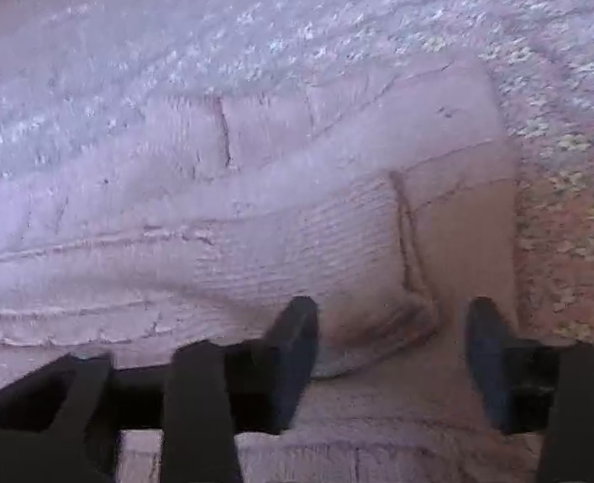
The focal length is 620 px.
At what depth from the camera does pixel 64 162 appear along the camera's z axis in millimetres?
371

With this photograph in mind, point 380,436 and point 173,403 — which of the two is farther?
point 380,436

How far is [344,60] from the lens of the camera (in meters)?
0.338

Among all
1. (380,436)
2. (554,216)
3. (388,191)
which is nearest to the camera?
(380,436)

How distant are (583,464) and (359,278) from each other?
0.530ft

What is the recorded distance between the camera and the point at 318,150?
0.931 ft

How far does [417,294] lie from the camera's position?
0.204 metres

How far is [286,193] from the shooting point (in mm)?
272

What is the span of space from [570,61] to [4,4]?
85.0 centimetres

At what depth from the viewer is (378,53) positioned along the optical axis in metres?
0.332

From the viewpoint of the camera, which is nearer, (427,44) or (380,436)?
(380,436)

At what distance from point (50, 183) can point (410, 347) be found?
0.254m

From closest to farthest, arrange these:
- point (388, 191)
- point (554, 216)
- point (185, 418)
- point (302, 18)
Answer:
1. point (185, 418)
2. point (554, 216)
3. point (388, 191)
4. point (302, 18)

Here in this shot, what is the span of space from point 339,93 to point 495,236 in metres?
0.134

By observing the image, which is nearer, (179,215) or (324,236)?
(324,236)

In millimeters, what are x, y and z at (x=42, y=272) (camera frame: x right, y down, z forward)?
(-128, 18, 296)

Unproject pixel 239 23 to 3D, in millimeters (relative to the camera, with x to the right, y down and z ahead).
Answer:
(-43, -153, 428)

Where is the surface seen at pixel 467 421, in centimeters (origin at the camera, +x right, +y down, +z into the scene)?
(4.7, 5.3, 17.1)

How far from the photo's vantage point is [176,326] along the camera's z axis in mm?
238

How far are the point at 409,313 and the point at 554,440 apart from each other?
13.2cm

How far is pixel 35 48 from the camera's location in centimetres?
57.7

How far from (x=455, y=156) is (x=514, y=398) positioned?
0.576ft

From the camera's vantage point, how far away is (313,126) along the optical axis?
0.301 metres
